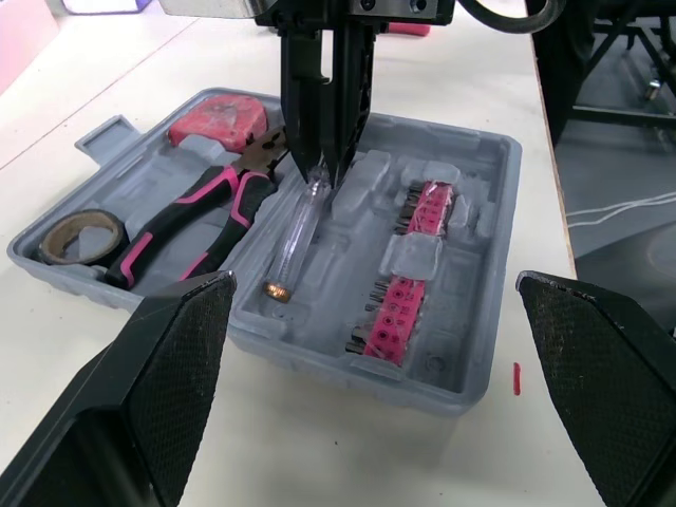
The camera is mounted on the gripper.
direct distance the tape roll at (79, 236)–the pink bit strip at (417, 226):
18.5 centimetres.
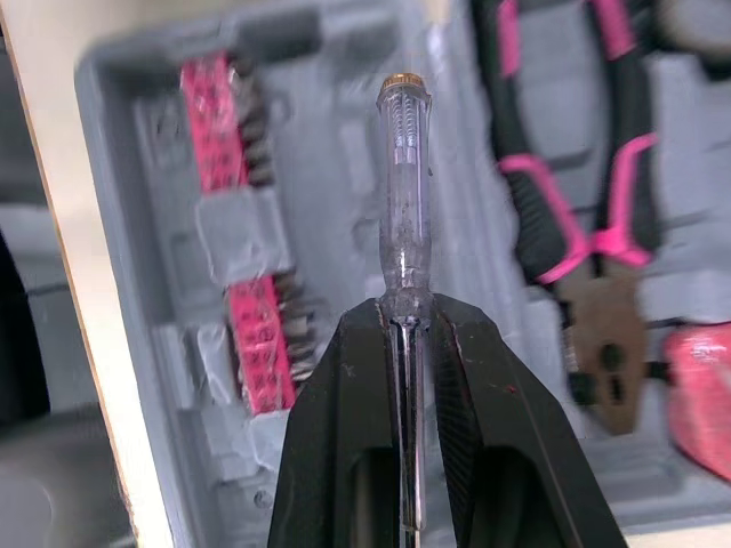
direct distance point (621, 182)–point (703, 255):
3.8 centimetres.
